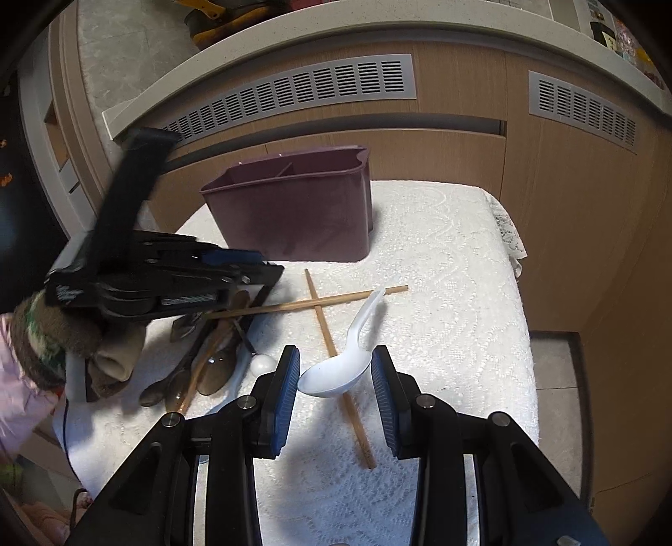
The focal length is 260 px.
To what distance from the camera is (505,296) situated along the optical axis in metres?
0.210

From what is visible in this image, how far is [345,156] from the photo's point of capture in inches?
10.48

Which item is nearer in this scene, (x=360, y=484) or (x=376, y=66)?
(x=360, y=484)

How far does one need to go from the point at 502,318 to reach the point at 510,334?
0.019 meters

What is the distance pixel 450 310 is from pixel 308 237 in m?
0.160

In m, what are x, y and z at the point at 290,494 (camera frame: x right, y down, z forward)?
(-0.029, 0.138, 0.128)

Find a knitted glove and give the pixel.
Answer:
[46, 336]

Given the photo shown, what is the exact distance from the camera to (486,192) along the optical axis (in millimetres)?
373

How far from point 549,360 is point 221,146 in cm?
109.8

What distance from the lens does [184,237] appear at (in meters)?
0.193

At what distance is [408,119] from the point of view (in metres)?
0.352

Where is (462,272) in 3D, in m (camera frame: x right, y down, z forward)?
(0.132, -0.013, 0.243)

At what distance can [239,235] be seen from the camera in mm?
291

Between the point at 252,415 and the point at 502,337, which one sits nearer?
the point at 252,415

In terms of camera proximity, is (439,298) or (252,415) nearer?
(252,415)

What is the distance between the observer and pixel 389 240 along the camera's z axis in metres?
0.300

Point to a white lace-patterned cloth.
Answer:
[441, 252]

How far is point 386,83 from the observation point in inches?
12.19

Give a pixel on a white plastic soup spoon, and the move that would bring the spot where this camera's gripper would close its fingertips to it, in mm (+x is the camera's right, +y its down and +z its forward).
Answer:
[336,374], offset (0, 12, 5)

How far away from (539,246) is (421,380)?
46.4 cm
